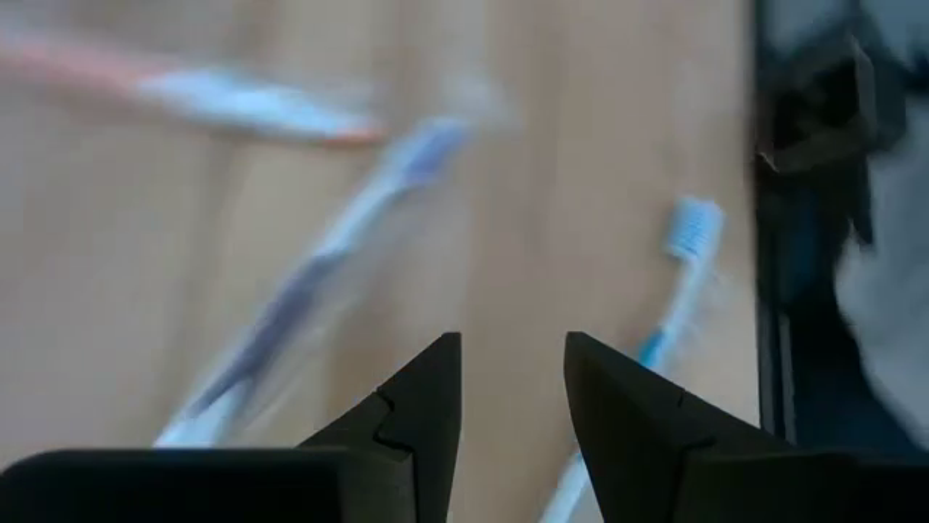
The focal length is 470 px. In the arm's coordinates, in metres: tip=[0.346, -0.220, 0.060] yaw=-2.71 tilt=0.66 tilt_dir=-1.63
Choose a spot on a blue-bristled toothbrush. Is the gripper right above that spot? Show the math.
Blue-bristled toothbrush: at (698, 223)
Spot straight below the gripper: (434, 356)
Gap right in the picture ~ 0.124 m
Gap up in the picture ~ 0.061 m
Picture right, in the arm's axes = (cos(yaw), sin(yaw)) = (cos(-2.71), sin(-2.71)) = (-0.908, -0.418)
Picture up, in the arm's axes = (-sin(yaw), cos(yaw)) = (0.418, -0.908)
Move = gap right * picture right + gap up * picture up = 0.124 * (-0.908, -0.418) + 0.061 * (0.418, -0.908) = (-0.087, -0.107) m
New position = tip + move = (0.346, -0.220) + (-0.087, -0.107) = (0.259, -0.327) m
Length of the move = sqrt((-0.087)**2 + (-0.107)**2) = 0.138 m
Lined up (within 0.02 m)? 0.138 >= 0.02, so no
